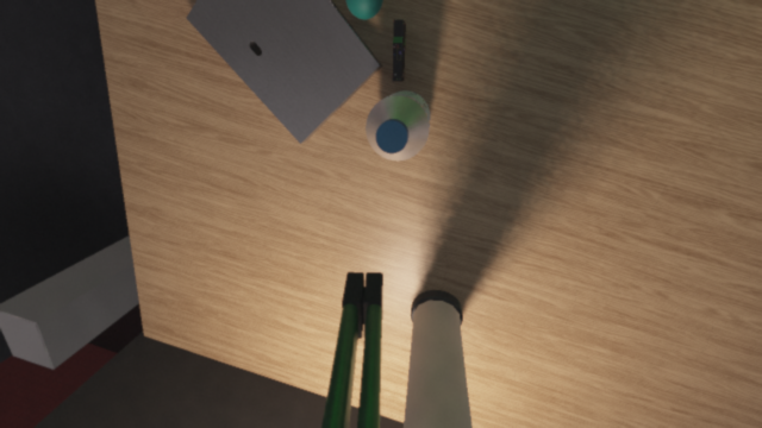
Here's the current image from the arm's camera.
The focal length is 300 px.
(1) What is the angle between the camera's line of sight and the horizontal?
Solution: approximately 63°
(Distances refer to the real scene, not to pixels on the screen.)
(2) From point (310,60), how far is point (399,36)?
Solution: approximately 5 inches
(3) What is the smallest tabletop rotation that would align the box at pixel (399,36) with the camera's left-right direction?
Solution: approximately 90°
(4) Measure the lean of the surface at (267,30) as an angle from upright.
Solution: approximately 90°
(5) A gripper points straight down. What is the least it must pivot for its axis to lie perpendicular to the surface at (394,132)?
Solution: approximately 0°
